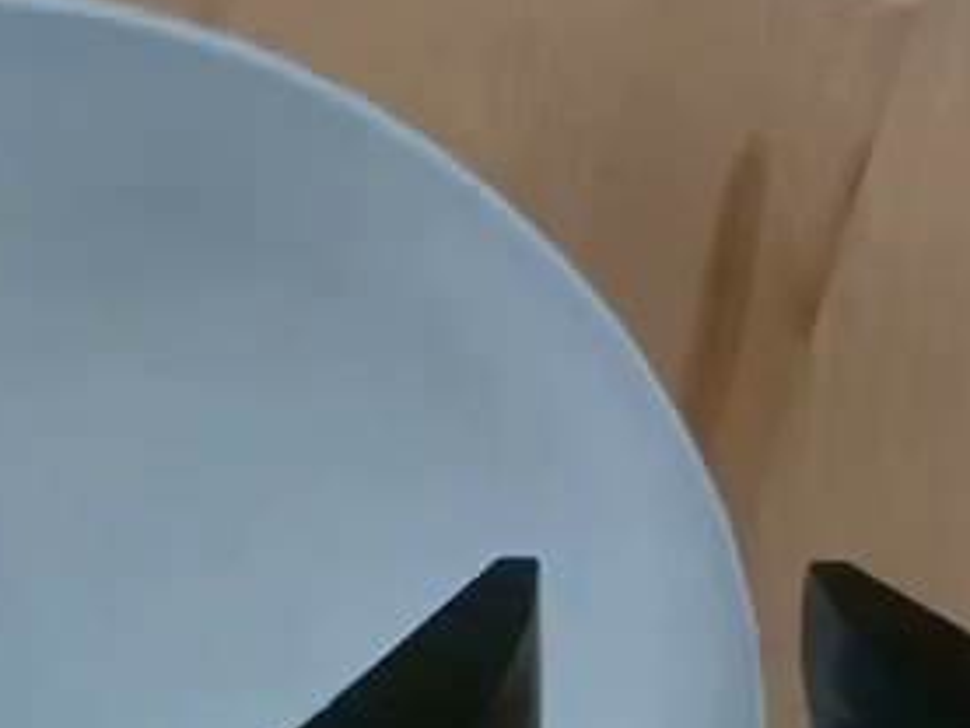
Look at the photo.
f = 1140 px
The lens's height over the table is 16.5 cm.
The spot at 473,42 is 0.0 cm above the table.
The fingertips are 6.3 cm off the table.
